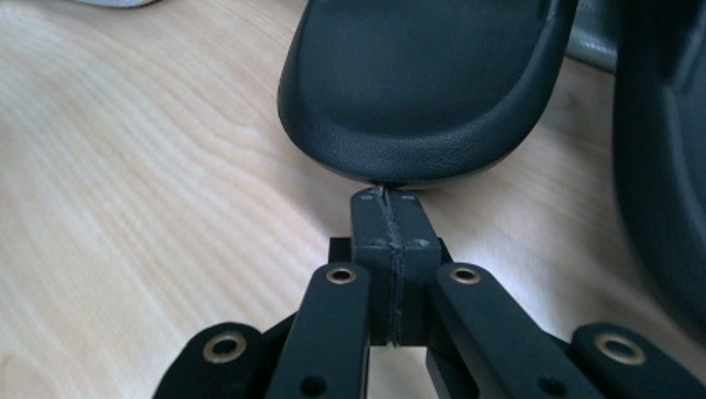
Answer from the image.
Input: Give me the range from the camera to the surface at 238,27.
Output: 20.7 centimeters
Input: Find the distance between the surface at 686,90 and the camera.
Output: 9.3 centimeters
Input: The surface at 656,105 — depth?
Output: 9.4 centimeters
